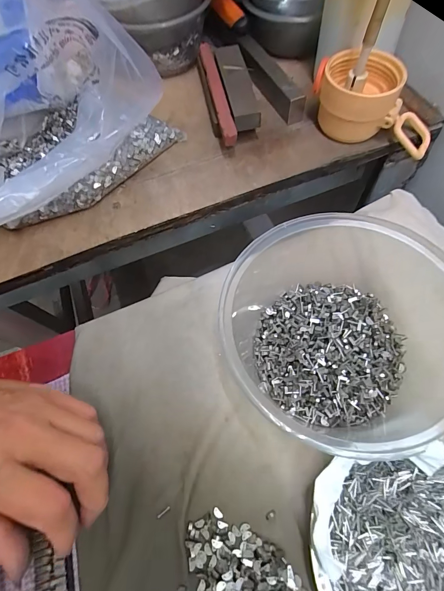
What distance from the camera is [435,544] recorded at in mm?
183

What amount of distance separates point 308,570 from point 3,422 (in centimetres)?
18.5

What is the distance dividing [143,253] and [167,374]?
0.139m

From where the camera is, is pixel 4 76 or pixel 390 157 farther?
pixel 390 157

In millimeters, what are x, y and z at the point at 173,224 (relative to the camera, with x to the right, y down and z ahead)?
(-41, -61, 284)

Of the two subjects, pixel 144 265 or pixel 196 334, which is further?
pixel 144 265

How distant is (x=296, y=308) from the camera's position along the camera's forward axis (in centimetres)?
24.6

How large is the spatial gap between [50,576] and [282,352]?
0.190m

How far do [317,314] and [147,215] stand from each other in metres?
0.161

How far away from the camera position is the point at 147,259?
346 mm

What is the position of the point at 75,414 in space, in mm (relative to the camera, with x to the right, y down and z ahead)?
(-88, 71, 198)

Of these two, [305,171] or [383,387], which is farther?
[305,171]

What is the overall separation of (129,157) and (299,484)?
0.284 m

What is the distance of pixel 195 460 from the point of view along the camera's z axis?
0.704 ft

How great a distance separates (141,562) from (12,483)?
0.091 meters

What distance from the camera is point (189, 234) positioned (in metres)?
0.334

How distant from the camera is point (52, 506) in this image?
16.3cm

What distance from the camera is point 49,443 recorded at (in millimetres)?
174

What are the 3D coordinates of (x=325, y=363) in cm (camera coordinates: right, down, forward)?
(6.9, 4.6, 22.2)

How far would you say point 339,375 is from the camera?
8.62 inches

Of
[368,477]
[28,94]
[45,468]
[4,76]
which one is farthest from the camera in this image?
[28,94]

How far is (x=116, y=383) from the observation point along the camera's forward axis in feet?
0.797

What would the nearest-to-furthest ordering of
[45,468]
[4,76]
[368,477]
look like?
[45,468] < [368,477] < [4,76]
